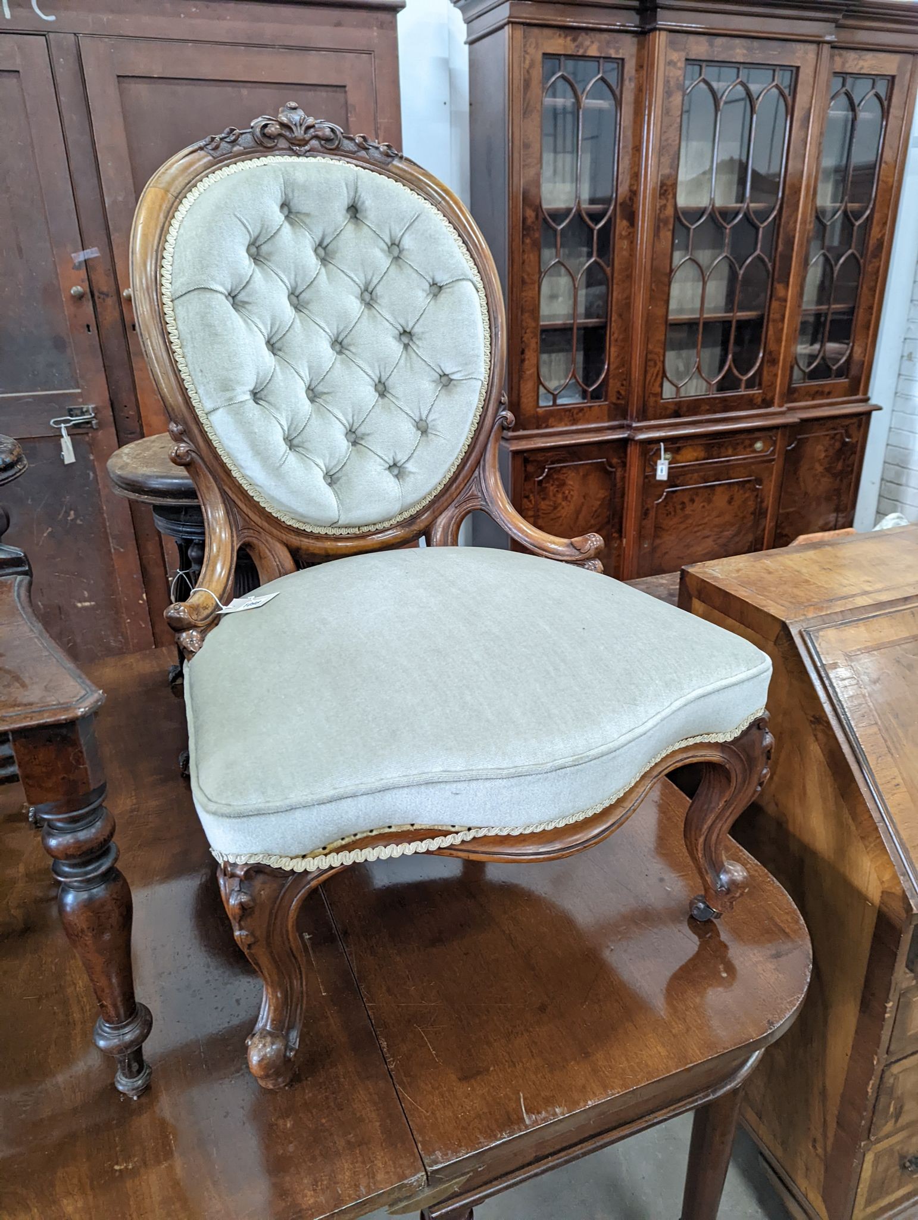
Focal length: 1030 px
the chair seat cushion at column 444, row 703 distance from viewpoint	90.2 cm
the upholstered nursing chair at column 373, row 622 depth from viewpoint	100.5 cm
sensor-to-pixel column 735, row 662 distance	99.5 cm
point-to-point distance pixel column 451, row 727–the chair seat cushion at column 444, row 703	2.7 cm
distance between the upholstered nursing chair at column 373, row 622 and pixel column 383, row 482	31.8 cm
